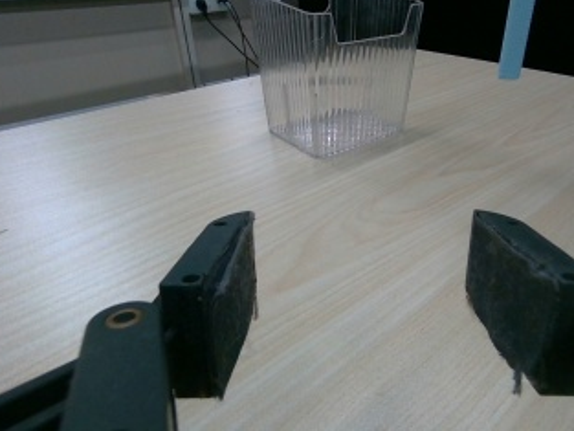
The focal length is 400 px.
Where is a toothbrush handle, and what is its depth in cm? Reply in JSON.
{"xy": [519, 33], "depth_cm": 21.8}
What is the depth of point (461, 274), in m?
0.20
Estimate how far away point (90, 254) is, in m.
0.22
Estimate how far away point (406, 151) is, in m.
0.33
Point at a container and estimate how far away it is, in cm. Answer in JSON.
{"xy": [336, 68], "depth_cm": 28.2}
